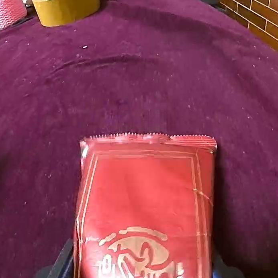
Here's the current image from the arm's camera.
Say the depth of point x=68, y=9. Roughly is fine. ~331 millimetres.
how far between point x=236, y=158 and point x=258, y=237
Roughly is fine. ~53 millimetres.
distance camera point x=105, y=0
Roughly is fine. ~379 millimetres.
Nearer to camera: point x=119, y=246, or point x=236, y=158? Point x=119, y=246.
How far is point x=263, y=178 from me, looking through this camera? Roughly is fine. ~137 millimetres.
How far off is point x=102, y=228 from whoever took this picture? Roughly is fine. ~103 millimetres.
